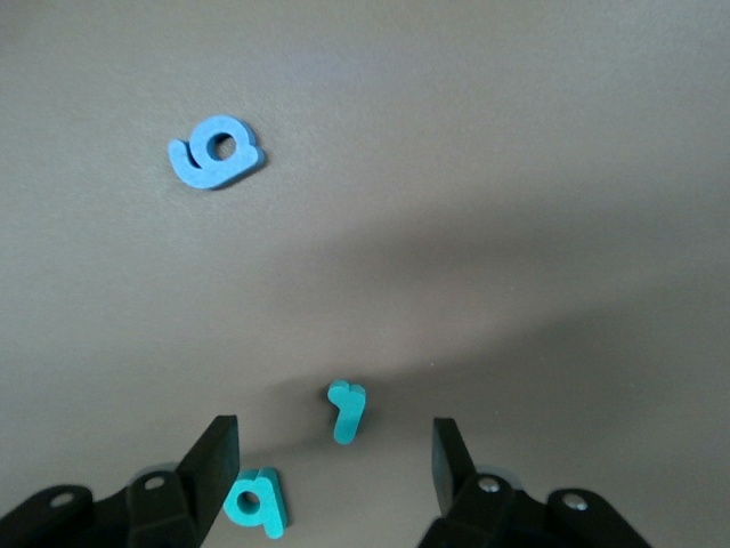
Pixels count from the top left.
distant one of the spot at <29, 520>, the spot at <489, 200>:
spot at <489, 200>
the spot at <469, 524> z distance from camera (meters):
0.092
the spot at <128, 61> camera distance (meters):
0.176
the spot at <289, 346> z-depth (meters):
0.194
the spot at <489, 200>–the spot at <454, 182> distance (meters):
0.017
